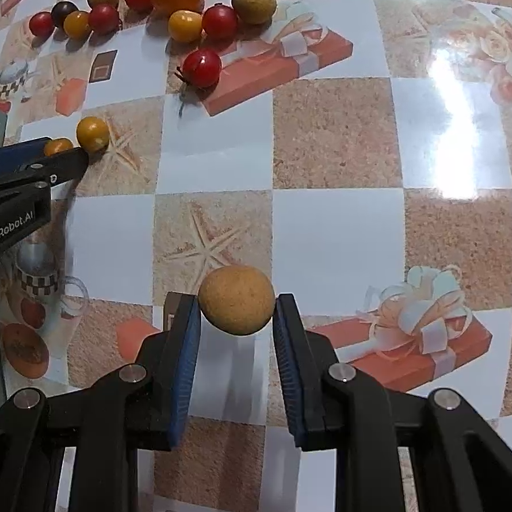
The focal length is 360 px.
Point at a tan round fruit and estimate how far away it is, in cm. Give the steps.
Position in the image: (235, 295)
Edge pixels: (199, 300), (274, 300)
Span in the image = 274 − 199 = 75 px
Real span ≈ 2.5 cm
Distance = focal length × real span / span in the image = 360 × 2.5 / 75 = 12.0 cm
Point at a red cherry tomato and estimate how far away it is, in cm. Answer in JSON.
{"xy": [200, 69], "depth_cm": 18.4}
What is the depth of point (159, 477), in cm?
17.4
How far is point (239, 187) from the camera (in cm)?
18.6
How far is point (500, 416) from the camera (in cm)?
13.0
